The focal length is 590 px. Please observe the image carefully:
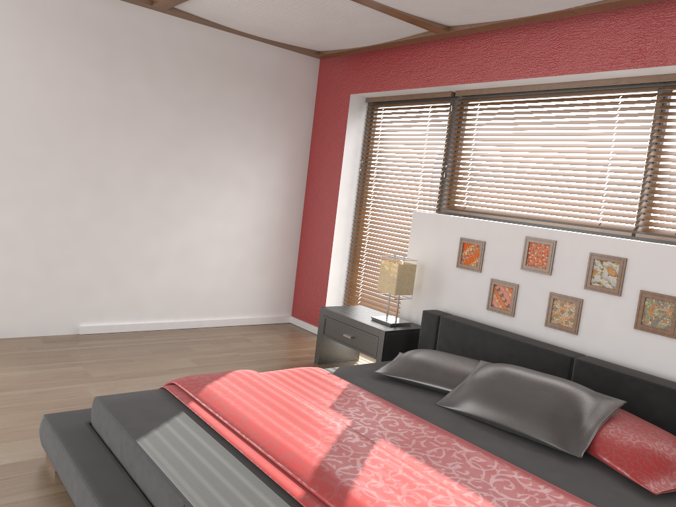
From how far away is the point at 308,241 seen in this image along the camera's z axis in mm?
5359

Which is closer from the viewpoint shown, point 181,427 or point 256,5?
point 181,427

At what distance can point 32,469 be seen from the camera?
7.87 ft

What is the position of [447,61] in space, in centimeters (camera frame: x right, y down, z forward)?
(77, -135, 412)

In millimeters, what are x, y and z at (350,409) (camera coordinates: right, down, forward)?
(56, 681, 2553)

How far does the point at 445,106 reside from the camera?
436cm

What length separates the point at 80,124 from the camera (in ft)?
13.6

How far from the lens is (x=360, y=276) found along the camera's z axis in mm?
5078

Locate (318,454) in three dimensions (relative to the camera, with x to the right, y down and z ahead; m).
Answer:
(-0.07, 0.69, 2.02)

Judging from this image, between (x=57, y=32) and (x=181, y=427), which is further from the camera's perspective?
(x=57, y=32)

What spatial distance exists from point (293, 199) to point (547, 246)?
102 inches

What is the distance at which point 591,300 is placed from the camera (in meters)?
3.16

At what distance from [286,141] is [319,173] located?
16.1 inches

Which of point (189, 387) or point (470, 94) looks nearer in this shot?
point (189, 387)

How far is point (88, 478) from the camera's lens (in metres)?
2.03

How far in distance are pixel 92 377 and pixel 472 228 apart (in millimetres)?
2529

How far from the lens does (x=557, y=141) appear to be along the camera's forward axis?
3630 mm

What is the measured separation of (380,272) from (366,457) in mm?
2066

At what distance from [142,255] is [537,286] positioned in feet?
9.60

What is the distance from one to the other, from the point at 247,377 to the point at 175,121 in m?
2.57

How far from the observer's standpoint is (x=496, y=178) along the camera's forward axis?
406cm

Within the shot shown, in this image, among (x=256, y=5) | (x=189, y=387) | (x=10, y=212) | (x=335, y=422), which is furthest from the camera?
(x=10, y=212)

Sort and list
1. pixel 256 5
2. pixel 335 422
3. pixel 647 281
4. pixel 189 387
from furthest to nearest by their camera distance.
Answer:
pixel 256 5
pixel 647 281
pixel 189 387
pixel 335 422
